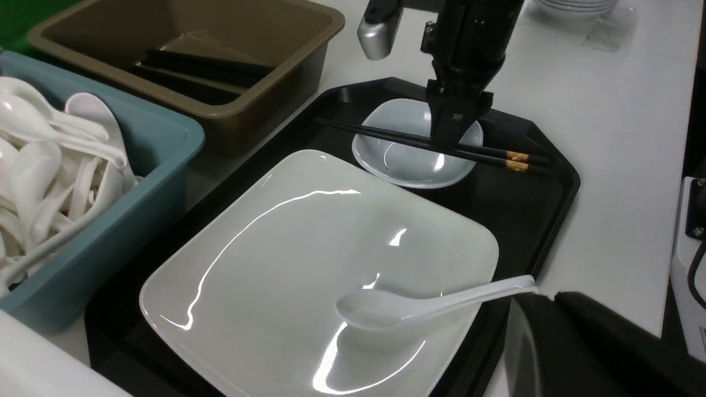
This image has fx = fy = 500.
By my estimate, the dish at x=408, y=167 is five hundred sixteen millimetres from the camera.
By my estimate, the chopsticks at x=386, y=135 are five hundred one millimetres from the camera.
By my estimate, pixel x=192, y=107 is four hundred fifty-eight millimetres from the camera.
By my estimate, pixel x=381, y=114 is five hundred forty millimetres from the camera.
By my estimate, pixel x=9, y=130 is four hundred forty-four millimetres from the camera.
By my estimate, the tray at x=529, y=204 is four hundred eighty-eight millimetres from the camera.
Of pixel x=85, y=373 and pixel x=393, y=219, nearest the camera position is pixel x=85, y=373.
The range from the camera to pixel x=480, y=213 is four hundred eighty-one millimetres.
